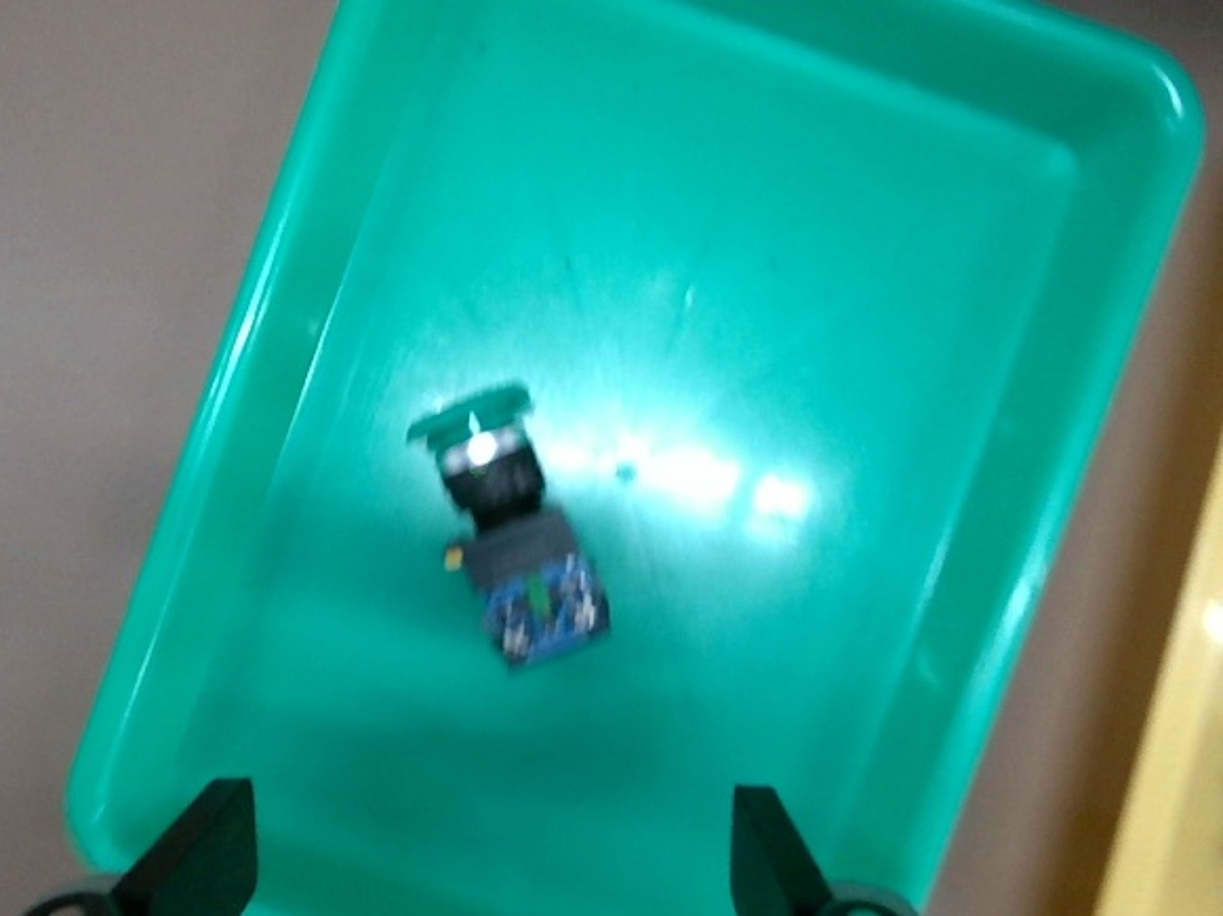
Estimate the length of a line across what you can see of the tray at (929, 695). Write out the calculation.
Real size ≈ 24.7 cm
Edge pixels: (228, 325), (1034, 608)
Size in the image = √((1034 − 228)² + (608 − 325)²) = 854 px
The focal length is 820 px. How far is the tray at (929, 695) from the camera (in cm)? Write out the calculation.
Distance from the camera = focal length × real size / size in the image = 820 × 24.7 / 854 = 23.7 cm
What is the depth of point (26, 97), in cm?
25.7
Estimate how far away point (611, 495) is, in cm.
25.9
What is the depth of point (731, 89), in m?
0.26
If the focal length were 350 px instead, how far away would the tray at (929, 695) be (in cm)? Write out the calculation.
Distance from the camera = focal length × real size / size in the image = 350 × 24.7 / 854 = 10.1 cm
